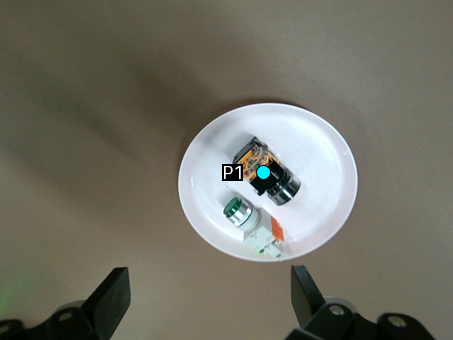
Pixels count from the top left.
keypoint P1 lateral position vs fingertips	Right 0.045 m.
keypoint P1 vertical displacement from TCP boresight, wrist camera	Up 0.047 m.
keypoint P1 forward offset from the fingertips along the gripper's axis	0.100 m.
